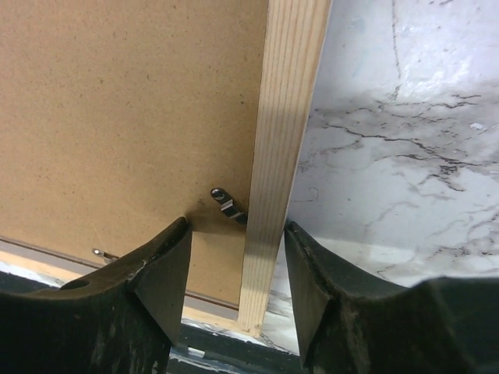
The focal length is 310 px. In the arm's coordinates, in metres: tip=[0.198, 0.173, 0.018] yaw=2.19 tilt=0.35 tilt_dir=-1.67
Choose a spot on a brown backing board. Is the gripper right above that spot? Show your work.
Brown backing board: pixel (129, 97)
Where the gripper would land: (241, 226)
Offset right in the image ~ -0.044 m
Offset up in the image ~ 0.062 m
Image right, in the arm's axes = (cos(yaw), sin(yaw)) = (cos(2.19), sin(2.19)) = (-0.580, 0.814)
Image up, in the arm's axes = (-sin(yaw), cos(yaw)) = (-0.814, -0.580)
Move = offset right * image right + offset up * image up = -0.044 * (-0.580, 0.814) + 0.062 * (-0.814, -0.580) = (-0.025, -0.072) m
Goal = tip + move = (0.198, 0.173) + (-0.025, -0.072) = (0.173, 0.101) m
Length of the move = sqrt((-0.025)**2 + (-0.072)**2) = 0.076 m
Lined up (within 0.02 m)? 0.076 >= 0.02, so no
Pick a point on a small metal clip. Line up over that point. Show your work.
Small metal clip: pixel (221, 195)
Where the gripper would land: (241, 226)
Offset right in the image ~ -0.009 m
Offset up in the image ~ 0.019 m
Image right, in the arm's axes = (cos(yaw), sin(yaw)) = (cos(2.19), sin(2.19)) = (-0.580, 0.814)
Image up, in the arm's axes = (-sin(yaw), cos(yaw)) = (-0.814, -0.580)
Move = offset right * image right + offset up * image up = -0.009 * (-0.580, 0.814) + 0.019 * (-0.814, -0.580) = (-0.010, -0.018) m
Goal = tip + move = (0.198, 0.173) + (-0.010, -0.018) = (0.188, 0.155) m
Length of the move = sqrt((-0.010)**2 + (-0.018)**2) = 0.021 m
Lined up before moving (within 0.02 m)? 0.021 >= 0.02, so no
